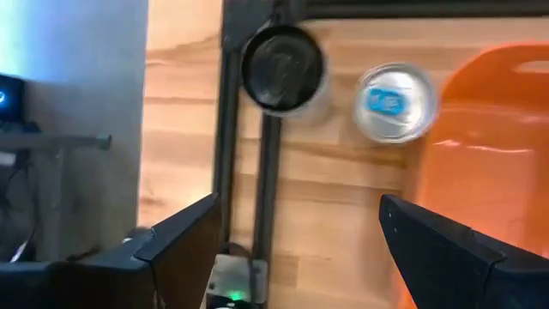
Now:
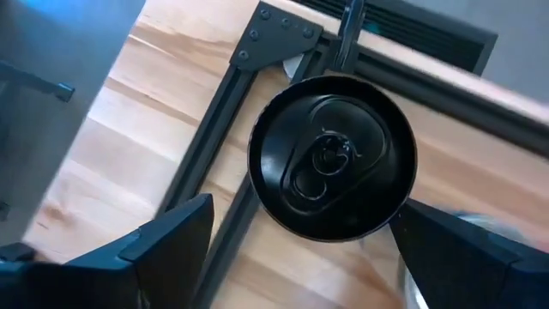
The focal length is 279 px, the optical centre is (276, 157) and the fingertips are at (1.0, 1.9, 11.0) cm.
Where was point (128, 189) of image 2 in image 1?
[189, 167]
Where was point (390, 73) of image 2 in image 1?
[339, 5]
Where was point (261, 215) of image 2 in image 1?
[284, 147]
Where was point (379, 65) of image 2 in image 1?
[326, 3]
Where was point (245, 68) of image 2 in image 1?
[232, 47]
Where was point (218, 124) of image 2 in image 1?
[229, 95]
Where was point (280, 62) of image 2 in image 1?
[255, 32]
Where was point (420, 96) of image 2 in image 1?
[367, 12]
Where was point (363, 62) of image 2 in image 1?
[315, 5]
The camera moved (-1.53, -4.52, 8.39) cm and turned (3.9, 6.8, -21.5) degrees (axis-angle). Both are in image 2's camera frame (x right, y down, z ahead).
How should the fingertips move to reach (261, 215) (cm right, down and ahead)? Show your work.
Match in image 1: (284, 147)
Lens distortion: small
Without the rotation = (284, 147) rotated by (-3.9, -6.8, 21.5) degrees = (251, 163)
Parallax in y = 163 - 215 = -52 px
Pixels from centre = 163 - 157 = 6 px
Depth = (focal length · move down - pixels from centre · move ahead) / parallax = (279 · (-4.52) - 6 · 8.39) / (-52) = (-1261.08 - 50.34) / (-52) = -1311.42 / (-52) = 25.2 cm
Right of the camera = (x - centre x) · depth / focal length = (261 - 276) · 25.2 / 279 = -1.4 cm
Down from the camera = (y - centre y) · depth / focal length = (215 - 157) · 25.2 / 279 = 5.2 cm
Offset = (right, down, depth) - fingertips = (-1.4, 5.2, 25.2) - (1.0, 1.9, 11.0) = (-2.4, 3.3, 14.2) cm
Between the fingers? no
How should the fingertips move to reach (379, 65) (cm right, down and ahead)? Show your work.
Match in image 1: (326, 3)
Lens distortion: small
Without the rotation = (326, 3) rotated by (-3.9, -6.8, 21.5) degrees = (338, 51)
Parallax in x = 338 - 379 = -41 px
Pixels from centre = 338 - 276 = 62 px
Depth = (focal length · move right - pixels from centre · move ahead) / parallax = (279 · (-1.53) - 62 · 8.39) / (-41) = (-426.87 - 520.18) / (-41) = -947.05 / (-41) = 23.1 cm
Right of the camera = (x - centre x) · depth / focal length = (379 - 276) · 23.1 / 279 = 8.5 cm
Down from the camera = (y - centre y) · depth / focal length = (65 - 157) · 23.1 / 279 = -7.6 cm
Offset = (right, down, depth) - fingertips = (8.5, -7.6, 23.1) - (1.0, 1.9, 11.0) = (7.5, -9.5, 12.1) cm
Between the fingers? no
